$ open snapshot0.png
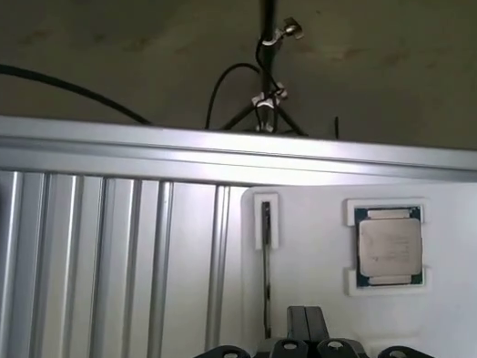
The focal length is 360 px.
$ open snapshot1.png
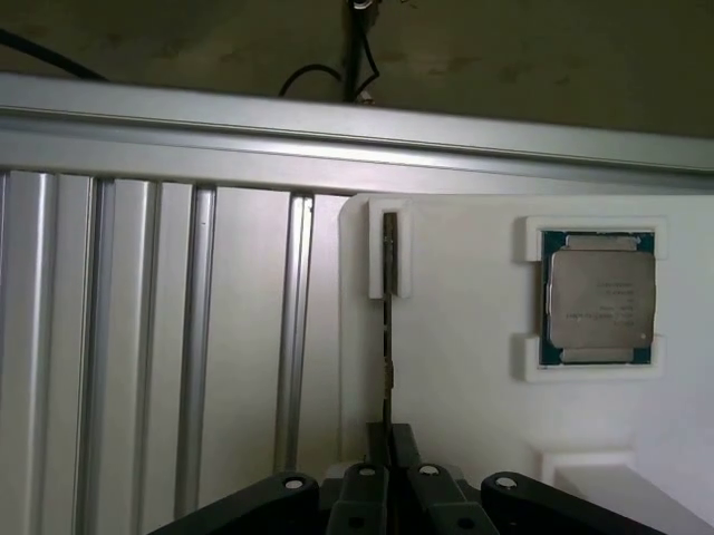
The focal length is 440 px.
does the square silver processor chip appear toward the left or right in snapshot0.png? right
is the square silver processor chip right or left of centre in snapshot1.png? right
